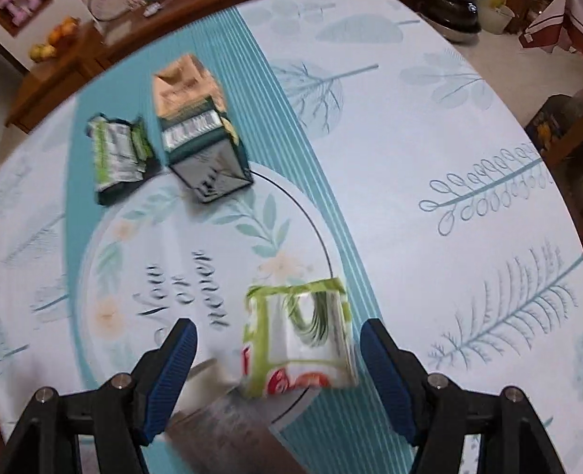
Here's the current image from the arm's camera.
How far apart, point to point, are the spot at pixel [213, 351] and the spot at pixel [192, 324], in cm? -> 6.9
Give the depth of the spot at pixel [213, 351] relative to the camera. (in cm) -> 16.1
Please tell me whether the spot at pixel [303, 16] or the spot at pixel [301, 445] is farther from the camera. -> spot at pixel [303, 16]
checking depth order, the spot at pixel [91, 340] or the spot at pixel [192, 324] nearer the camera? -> spot at pixel [192, 324]
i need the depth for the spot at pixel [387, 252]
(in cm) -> 16.5
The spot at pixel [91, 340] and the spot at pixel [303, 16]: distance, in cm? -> 36.3
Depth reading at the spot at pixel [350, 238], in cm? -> 17.0
